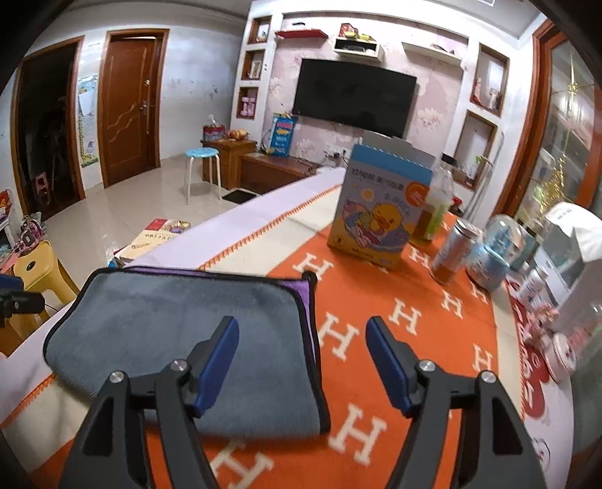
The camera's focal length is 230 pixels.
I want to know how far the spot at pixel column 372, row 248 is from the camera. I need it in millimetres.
356 millimetres
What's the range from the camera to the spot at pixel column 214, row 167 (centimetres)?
215.9 centimetres
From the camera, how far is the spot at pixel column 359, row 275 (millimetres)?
340 millimetres
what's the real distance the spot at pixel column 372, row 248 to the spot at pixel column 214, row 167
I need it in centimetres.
228.2 centimetres
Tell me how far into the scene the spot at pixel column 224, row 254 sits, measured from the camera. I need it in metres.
0.328 metres
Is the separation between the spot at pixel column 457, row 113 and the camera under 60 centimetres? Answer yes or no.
no
